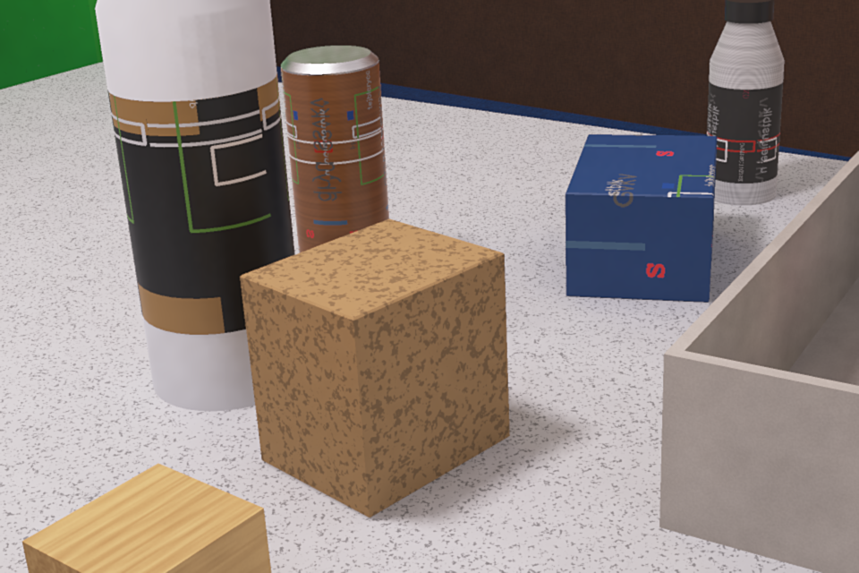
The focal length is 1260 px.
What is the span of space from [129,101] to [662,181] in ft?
0.960

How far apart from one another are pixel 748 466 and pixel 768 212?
1.241 feet

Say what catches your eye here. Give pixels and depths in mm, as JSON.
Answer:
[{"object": "bottle", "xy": [746, 104], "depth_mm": 792}, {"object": "box", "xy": [378, 361], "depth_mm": 485}]

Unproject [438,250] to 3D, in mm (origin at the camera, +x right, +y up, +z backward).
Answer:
(4, 15, -530)

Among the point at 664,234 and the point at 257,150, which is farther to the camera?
the point at 664,234

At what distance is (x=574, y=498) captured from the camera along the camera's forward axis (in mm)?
511

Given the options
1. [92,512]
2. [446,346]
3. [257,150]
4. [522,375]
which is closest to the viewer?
[92,512]

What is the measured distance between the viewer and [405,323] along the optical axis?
491 mm

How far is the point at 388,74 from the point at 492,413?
3562 millimetres

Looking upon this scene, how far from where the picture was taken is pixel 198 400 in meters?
0.594

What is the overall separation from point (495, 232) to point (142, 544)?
42.4 cm

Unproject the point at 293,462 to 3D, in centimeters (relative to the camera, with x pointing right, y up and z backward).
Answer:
(-5.8, -7.4, -53.2)

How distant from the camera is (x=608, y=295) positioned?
691mm

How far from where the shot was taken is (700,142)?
0.745 m

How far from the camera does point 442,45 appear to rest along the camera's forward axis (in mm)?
3841

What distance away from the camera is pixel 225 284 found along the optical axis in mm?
571

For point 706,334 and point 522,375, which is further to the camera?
point 522,375

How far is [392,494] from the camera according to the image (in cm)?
51.0
